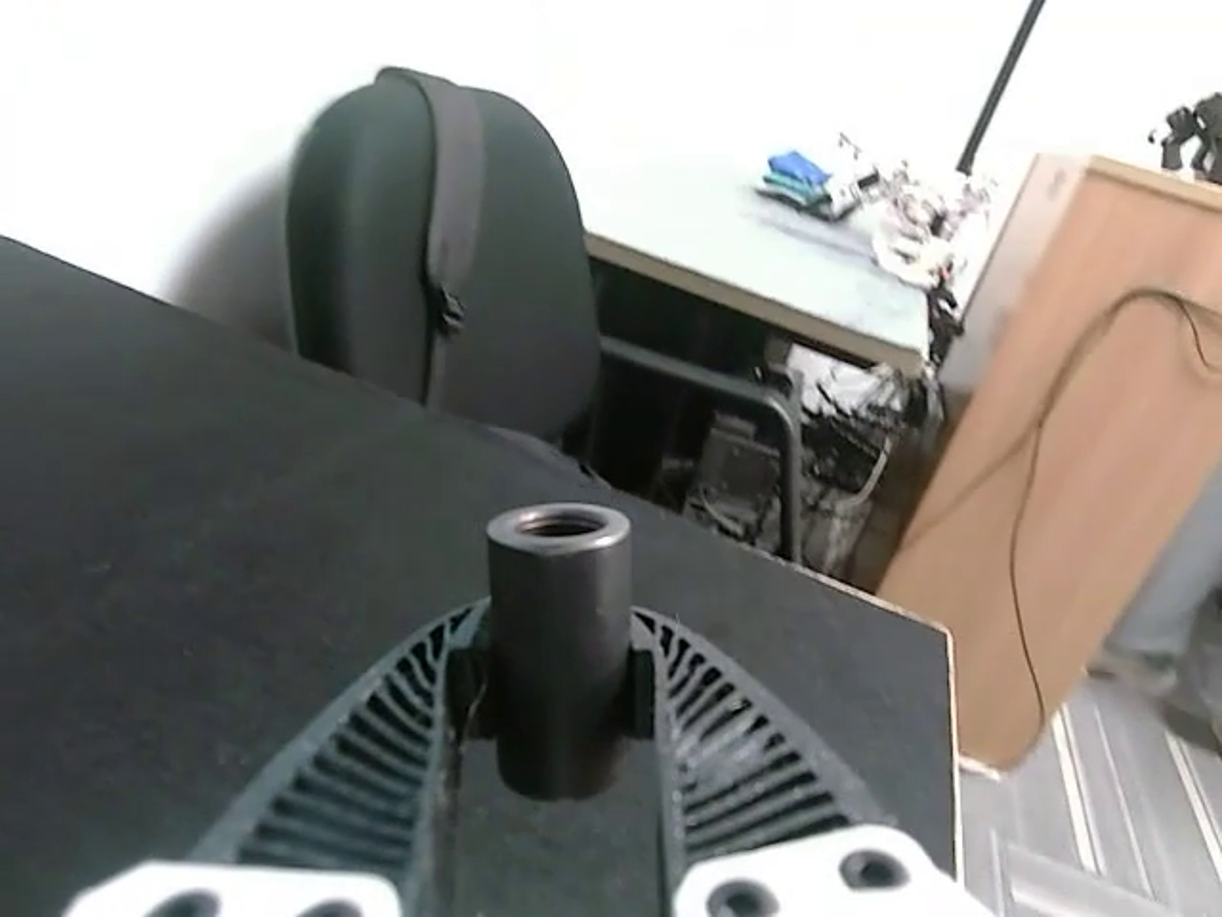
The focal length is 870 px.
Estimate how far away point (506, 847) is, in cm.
25.2
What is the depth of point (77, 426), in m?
0.356
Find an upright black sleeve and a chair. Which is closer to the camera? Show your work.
Upright black sleeve: at (558, 631), depth ~ 11.1 cm
Chair: at (440, 249), depth ~ 58.6 cm
Comparison: 11.1 < 58.6
Closer: upright black sleeve
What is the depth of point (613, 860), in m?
0.257
